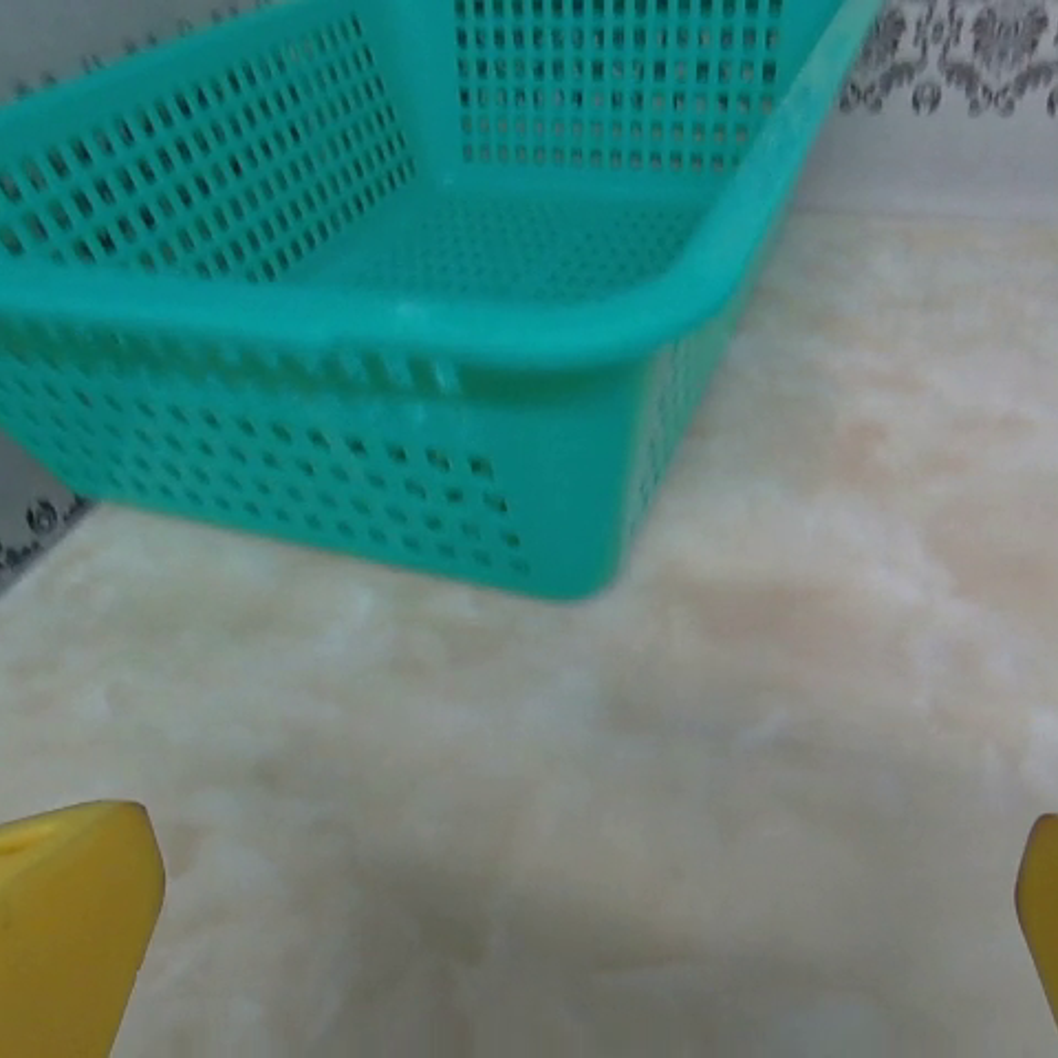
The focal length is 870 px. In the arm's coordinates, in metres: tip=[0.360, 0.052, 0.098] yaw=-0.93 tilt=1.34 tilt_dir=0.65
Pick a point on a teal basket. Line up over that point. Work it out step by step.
Teal basket: at (331, 331)
Spot straight below the gripper: below the picture
Gap right in the picture ≈ -0.044 m
Gap up in the picture ≈ 0.086 m
Picture right, in the arm's axes = (cos(yaw), sin(yaw)) = (cos(-0.93), sin(-0.93)) = (0.598, -0.802)
Picture up, in the arm's axes = (-sin(yaw), cos(yaw)) = (0.802, 0.598)
Move = gap right × picture right + gap up × picture up = -0.044 × (0.598, -0.802) + 0.086 × (0.802, 0.598) = (0.043, 0.087) m
Goal = tip + move = (0.360, 0.052) + (0.043, 0.087) = (0.403, 0.139) m
Length of the move = √(0.043² + 0.087²) = 0.097 m
Lined up already (within 0.02 m)? 0.097 ≥ 0.02, so no
